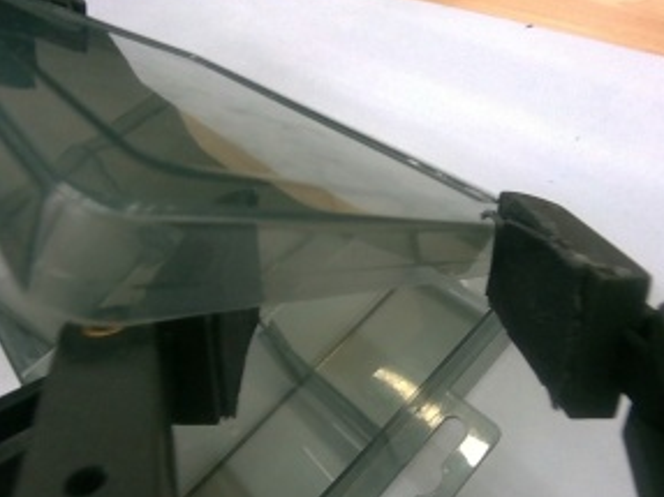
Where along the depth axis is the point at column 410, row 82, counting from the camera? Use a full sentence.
The point at column 410, row 82 is at a depth of 0.275 m.
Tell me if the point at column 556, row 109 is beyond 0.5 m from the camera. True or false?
false
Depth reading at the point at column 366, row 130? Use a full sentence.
Seen from the camera, the point at column 366, row 130 lies at a depth of 0.258 m.
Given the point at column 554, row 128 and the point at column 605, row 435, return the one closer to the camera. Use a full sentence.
Between the point at column 554, row 128 and the point at column 605, row 435, the lens is nearest to the point at column 605, row 435.
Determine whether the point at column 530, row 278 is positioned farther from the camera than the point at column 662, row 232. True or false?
false
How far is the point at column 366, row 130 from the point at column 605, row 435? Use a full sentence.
The direct distance between the point at column 366, row 130 and the point at column 605, row 435 works out to 0.172 m.
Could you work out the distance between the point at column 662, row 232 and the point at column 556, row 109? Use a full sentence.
The straight-line distance between the point at column 662, row 232 and the point at column 556, row 109 is 0.081 m.
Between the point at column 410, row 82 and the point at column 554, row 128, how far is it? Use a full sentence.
The direct distance between the point at column 554, row 128 and the point at column 410, row 82 works out to 0.084 m.
